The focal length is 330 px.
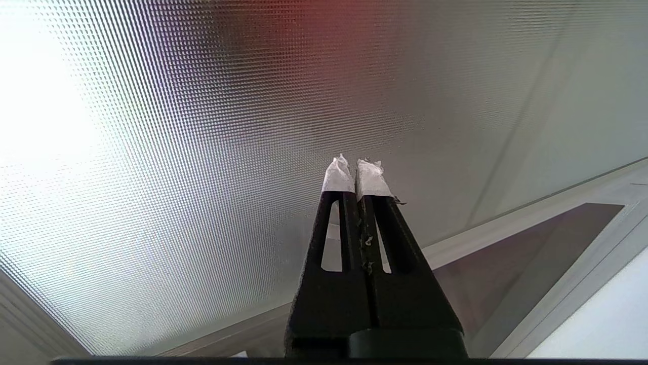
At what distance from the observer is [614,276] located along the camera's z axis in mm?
476

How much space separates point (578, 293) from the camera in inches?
21.06

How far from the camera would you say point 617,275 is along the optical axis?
1.551 ft

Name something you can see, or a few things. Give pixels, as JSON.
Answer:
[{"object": "dotted glass panel", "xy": [202, 127]}]

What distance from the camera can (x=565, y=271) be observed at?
511mm

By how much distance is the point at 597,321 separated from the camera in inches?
19.66

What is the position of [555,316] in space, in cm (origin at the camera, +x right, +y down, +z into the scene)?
(41.9, 24.0, 58.3)

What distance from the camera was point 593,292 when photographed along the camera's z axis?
0.519m

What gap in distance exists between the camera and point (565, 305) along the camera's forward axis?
564 mm

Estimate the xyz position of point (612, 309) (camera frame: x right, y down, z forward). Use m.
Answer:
(0.427, 0.188, 0.476)

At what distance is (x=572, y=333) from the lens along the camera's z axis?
54.4cm
